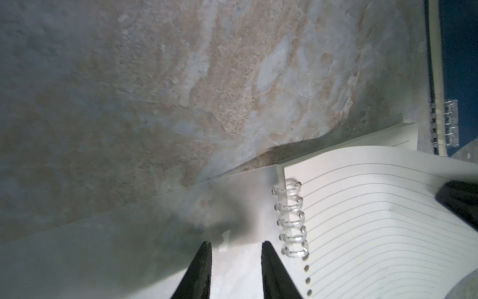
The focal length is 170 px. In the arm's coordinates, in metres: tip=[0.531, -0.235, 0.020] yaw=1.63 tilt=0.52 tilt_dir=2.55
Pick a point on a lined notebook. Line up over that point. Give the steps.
Lined notebook: pixel (372, 240)
Where the gripper would land: (231, 237)
Gap right in the picture ~ 0.122 m
Gap up in the picture ~ -0.021 m
Picture right, in the arm's axes = (cos(yaw), sin(yaw)) = (cos(1.63), sin(1.63)) = (-0.059, 0.998)
Picture up, in the arm's axes = (-sin(yaw), cos(yaw)) = (-0.998, -0.059)
Move = gap right * picture right + gap up * picture up = 0.122 * (-0.059, 0.998) + (-0.021) * (-0.998, -0.059) = (0.014, 0.123) m
Target = tip + move = (0.531, -0.235) + (0.014, 0.123) = (0.545, -0.112) m
Distance to move = sqrt(0.014**2 + 0.123**2) = 0.124 m
Lined up to begin with (within 0.02 m)? 0.124 >= 0.02, so no
